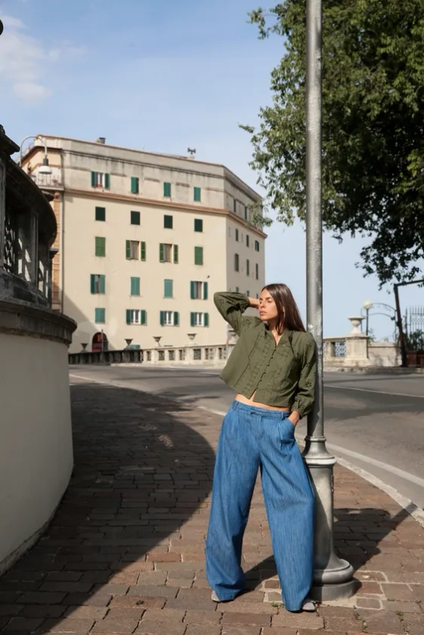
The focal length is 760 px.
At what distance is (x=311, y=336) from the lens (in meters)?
4.19

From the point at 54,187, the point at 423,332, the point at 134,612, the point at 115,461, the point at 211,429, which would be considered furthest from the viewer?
the point at 54,187

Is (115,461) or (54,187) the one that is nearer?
(115,461)

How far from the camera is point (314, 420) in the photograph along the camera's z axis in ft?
14.1

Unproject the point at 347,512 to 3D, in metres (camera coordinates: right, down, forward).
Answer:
(1.10, 1.59, 6.18)

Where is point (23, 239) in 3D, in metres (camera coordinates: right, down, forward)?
(-1.51, -0.63, 6.07)

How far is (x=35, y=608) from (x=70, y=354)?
4403cm

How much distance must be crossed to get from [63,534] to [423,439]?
600 cm

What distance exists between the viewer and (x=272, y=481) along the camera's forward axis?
3986 mm

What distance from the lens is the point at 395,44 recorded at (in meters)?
19.6

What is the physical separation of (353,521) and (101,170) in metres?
53.8

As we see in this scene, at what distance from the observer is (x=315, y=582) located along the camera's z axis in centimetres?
411

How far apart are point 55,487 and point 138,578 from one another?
1.75 meters

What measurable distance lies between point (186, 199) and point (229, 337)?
2265 cm

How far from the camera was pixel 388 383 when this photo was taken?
1923 centimetres

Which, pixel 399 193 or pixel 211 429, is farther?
pixel 399 193

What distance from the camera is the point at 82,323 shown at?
54281 mm

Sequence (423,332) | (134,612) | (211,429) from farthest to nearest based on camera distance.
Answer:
(423,332) → (211,429) → (134,612)

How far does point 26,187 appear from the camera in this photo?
5773mm

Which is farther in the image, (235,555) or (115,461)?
(115,461)

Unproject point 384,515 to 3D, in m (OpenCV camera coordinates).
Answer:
(1.37, 1.57, 6.04)

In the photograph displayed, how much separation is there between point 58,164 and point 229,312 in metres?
52.7

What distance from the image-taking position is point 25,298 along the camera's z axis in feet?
18.0
